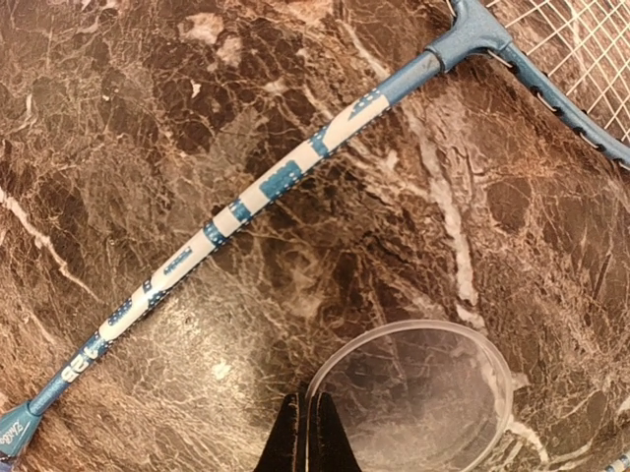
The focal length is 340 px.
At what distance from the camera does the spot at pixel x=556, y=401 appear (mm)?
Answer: Depth: 91 mm.
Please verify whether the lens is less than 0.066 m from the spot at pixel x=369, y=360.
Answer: no
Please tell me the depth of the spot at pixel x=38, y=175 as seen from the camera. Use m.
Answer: I'd say 0.101 m.
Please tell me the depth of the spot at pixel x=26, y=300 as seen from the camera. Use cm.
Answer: That's 10.5 cm.
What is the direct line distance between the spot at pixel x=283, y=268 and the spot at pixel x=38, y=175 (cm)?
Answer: Somewhere around 10.3 cm.
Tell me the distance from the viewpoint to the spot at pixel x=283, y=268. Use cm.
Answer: Looks like 9.5 cm.
